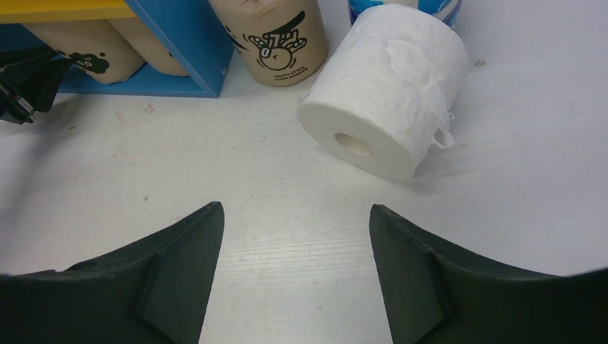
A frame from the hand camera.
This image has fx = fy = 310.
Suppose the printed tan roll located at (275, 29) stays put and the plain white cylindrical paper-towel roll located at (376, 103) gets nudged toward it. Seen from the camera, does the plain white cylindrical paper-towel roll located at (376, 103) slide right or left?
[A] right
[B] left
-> B
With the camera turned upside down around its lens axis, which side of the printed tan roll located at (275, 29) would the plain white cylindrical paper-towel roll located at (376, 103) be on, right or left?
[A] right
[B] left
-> B
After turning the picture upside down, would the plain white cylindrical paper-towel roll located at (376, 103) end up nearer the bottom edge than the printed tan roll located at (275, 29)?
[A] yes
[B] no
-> B
